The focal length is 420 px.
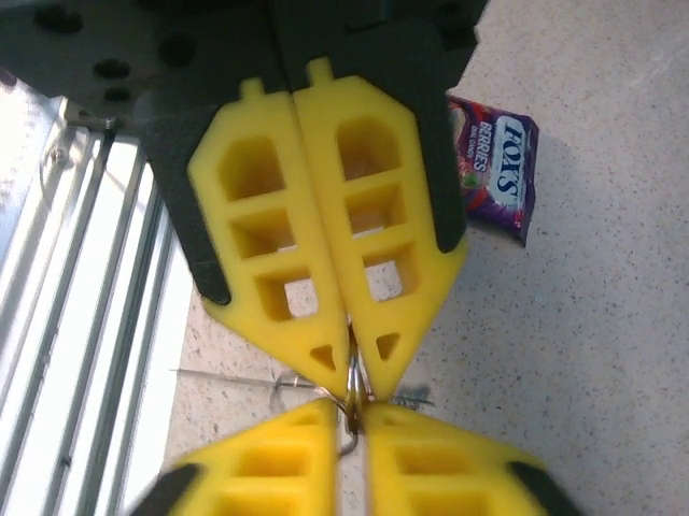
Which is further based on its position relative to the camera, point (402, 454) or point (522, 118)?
point (522, 118)

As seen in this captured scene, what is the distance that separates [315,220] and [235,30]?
3.4cm

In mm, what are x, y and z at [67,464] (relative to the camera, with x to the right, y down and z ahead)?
(-175, 128, 262)

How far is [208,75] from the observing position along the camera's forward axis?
0.069 metres

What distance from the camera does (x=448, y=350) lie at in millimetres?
326

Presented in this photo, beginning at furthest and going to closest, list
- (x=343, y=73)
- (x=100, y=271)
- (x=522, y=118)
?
1. (x=522, y=118)
2. (x=100, y=271)
3. (x=343, y=73)

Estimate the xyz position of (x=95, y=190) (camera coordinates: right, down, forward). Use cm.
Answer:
(-19.9, -5.7, 33.1)

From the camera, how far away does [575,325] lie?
350 millimetres

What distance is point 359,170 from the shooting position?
0.289 ft

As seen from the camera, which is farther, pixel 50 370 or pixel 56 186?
pixel 56 186

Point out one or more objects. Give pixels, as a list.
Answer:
- ring [352, 376]

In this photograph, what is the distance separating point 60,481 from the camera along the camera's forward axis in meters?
0.259

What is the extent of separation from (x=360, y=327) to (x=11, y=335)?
310mm

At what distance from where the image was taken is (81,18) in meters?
0.069

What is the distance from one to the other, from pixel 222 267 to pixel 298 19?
43 millimetres

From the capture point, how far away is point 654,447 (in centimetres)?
32.1

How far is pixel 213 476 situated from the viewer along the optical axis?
0.199ft

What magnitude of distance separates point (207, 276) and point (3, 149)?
36.9cm
